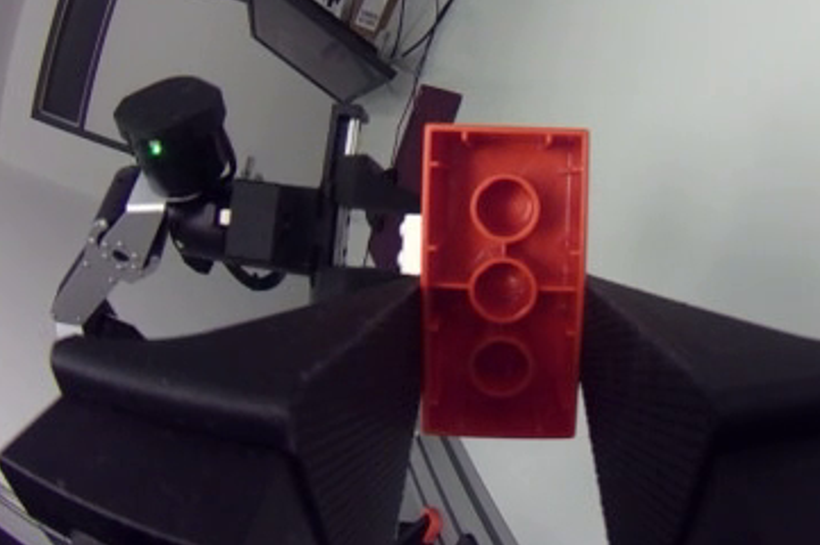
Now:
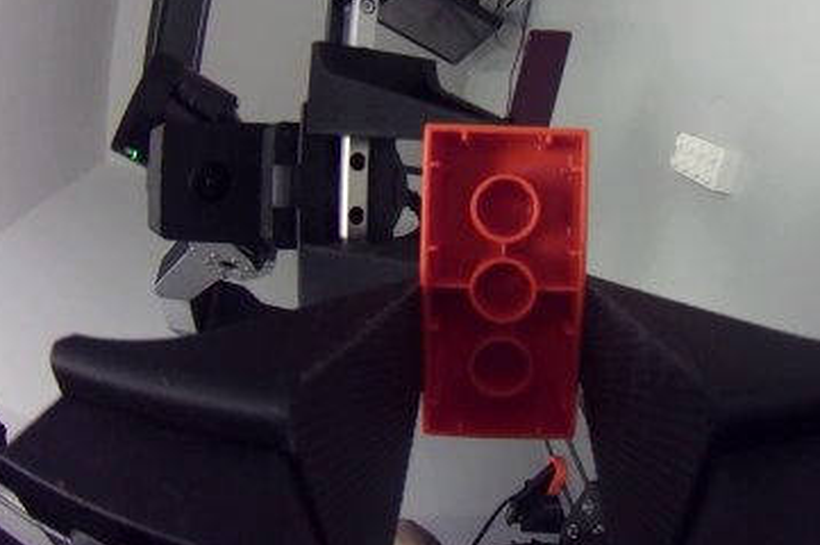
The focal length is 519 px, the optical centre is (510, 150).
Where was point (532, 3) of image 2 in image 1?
[427, 56]
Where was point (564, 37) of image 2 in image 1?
[454, 98]
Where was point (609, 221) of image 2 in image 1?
hidden
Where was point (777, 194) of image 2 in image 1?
[648, 282]
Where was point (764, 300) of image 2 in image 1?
hidden
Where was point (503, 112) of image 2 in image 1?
[388, 160]
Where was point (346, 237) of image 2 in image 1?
hidden
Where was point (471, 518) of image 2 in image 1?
out of view
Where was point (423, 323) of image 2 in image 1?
on the gripper
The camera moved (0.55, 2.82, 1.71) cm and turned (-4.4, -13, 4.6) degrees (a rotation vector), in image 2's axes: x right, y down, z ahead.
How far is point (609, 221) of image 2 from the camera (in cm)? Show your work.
Match in image 1: hidden, so can't triangulate
Depth by eye ≈ 53.9 cm
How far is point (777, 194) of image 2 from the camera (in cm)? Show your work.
Match in image 1: (648, 282)
Lens distortion: too large to triangulate
Depth by eye ≈ 31.1 cm
